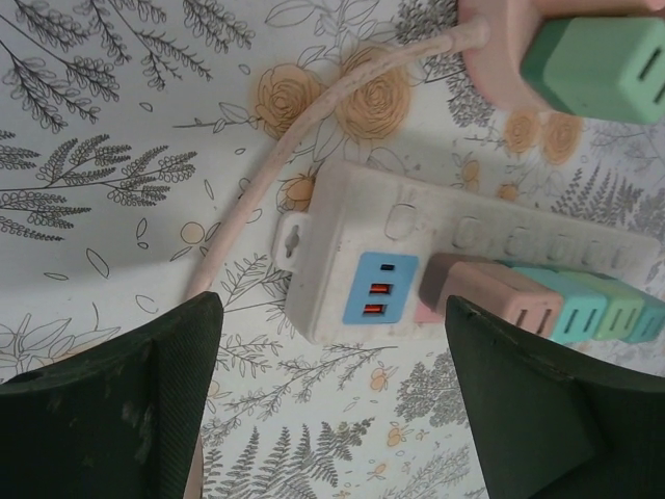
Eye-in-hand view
Input: If the robot visits the white power strip at (x=366, y=210) first and then the round pink socket block at (x=515, y=20), which way does it travel between them, right or left?
Output: right
Input: Nudging the teal plug at (x=594, y=67) sideways with fingers on its left side in the camera's view: away from the gripper or toward the gripper?
Output: away from the gripper
Input: If a plan requires the round pink socket block at (x=515, y=20) to be left of the gripper in the camera view, is that requirement met?
Output: no
Input: Is the teal plug at (x=594, y=67) more or less of a hazard to an arm working on the left side of the view than to one on the right?
Output: less
